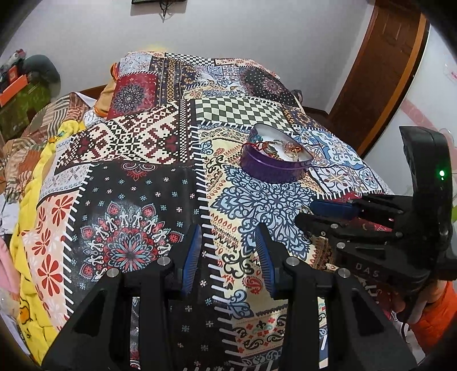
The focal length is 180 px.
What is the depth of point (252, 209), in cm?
17.7
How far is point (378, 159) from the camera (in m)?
0.91
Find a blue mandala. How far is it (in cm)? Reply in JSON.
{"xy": [254, 201], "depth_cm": 18.3}
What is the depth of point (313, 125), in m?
0.40
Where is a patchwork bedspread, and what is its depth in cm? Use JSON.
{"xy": [126, 186], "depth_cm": 16.6}
